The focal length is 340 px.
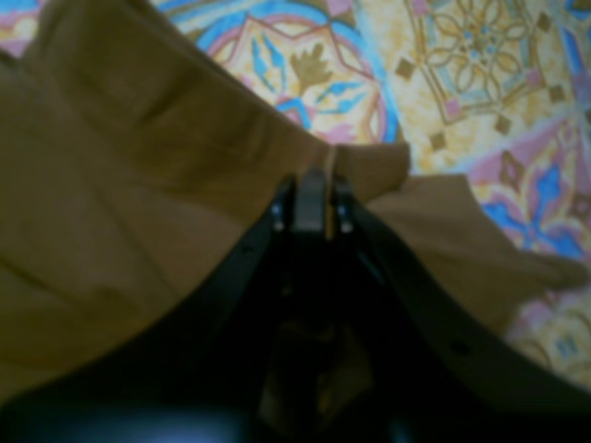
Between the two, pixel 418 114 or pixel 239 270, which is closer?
pixel 239 270

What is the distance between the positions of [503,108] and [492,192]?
0.129ft

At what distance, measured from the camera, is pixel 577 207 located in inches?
6.25

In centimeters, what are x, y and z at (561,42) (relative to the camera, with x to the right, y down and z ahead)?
(13.0, -8.8, 15.5)

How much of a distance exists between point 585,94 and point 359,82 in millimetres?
121

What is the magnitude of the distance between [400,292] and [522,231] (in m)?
0.12

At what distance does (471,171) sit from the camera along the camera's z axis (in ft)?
0.48

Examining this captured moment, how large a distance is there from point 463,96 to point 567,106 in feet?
0.20

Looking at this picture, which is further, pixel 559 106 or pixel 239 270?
pixel 559 106

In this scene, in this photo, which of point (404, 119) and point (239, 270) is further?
point (404, 119)

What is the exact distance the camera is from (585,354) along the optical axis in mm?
162

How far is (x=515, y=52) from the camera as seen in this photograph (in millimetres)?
150

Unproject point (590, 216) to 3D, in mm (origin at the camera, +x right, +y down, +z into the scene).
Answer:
(150, -3, 161)

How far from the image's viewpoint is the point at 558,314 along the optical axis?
6.22 inches

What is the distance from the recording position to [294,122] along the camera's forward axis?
0.13 m

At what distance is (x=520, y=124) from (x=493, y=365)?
14.3 centimetres

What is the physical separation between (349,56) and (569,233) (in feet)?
0.45

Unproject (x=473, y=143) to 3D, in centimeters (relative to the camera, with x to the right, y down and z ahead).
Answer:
(8.1, -3.5, 14.7)

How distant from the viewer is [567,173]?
6.18 inches

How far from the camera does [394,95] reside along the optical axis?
0.459 ft

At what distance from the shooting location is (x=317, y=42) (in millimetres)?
133
